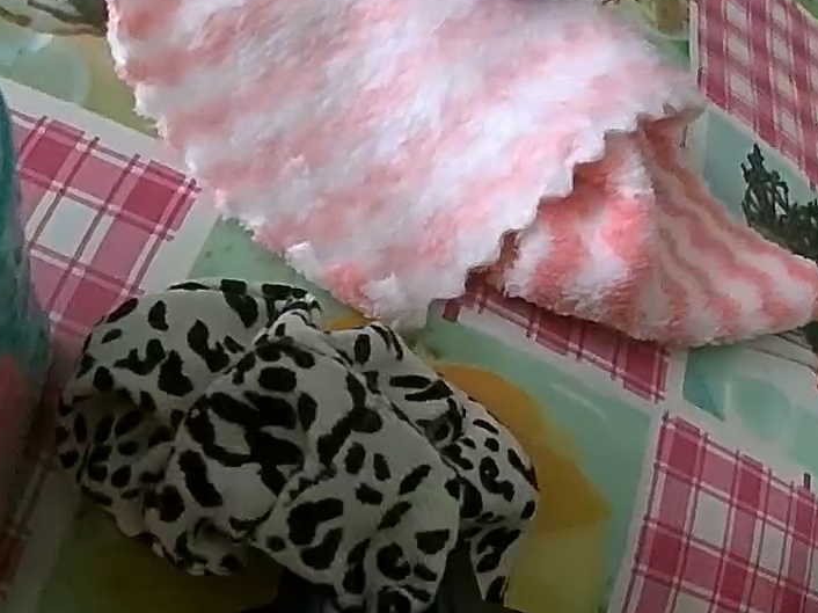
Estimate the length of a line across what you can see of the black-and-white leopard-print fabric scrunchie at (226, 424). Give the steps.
Actual span ≈ 6.7 cm
Opposite edges: (115, 311), (439, 583)
Span in pixels = √((439 − 115)² + (583 − 311)²) = 423 px
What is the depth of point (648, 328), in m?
0.158
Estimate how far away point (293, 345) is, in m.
0.100
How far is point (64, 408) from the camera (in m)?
0.106
